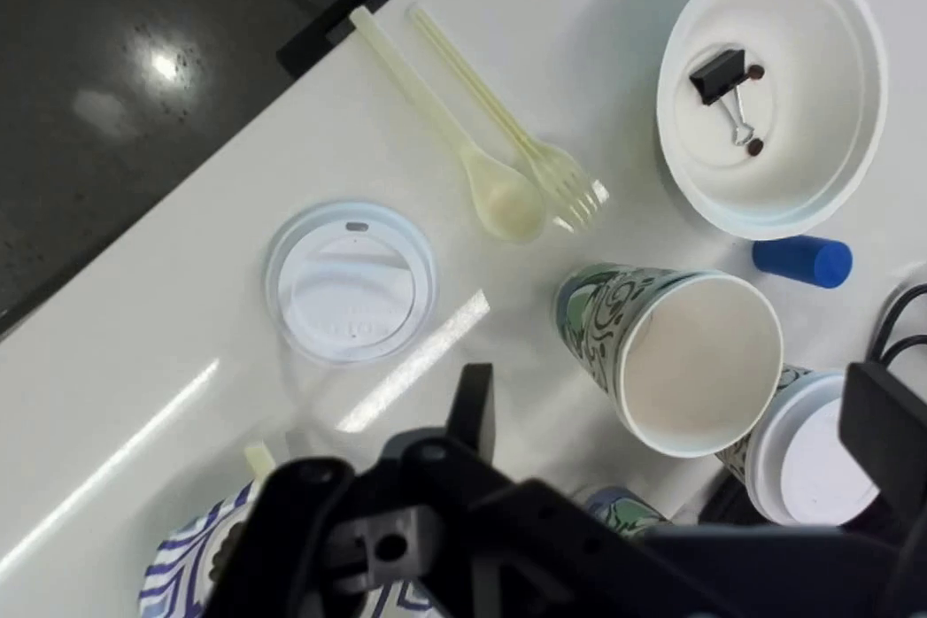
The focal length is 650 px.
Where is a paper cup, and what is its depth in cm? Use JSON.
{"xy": [705, 315], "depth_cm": 30.8}
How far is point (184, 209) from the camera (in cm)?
32.2
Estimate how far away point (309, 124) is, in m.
0.33
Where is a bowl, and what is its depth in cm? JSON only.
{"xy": [799, 23], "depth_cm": 40.2}
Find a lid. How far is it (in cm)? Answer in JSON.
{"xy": [351, 269], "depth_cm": 33.7}
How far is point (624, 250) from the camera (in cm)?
41.0
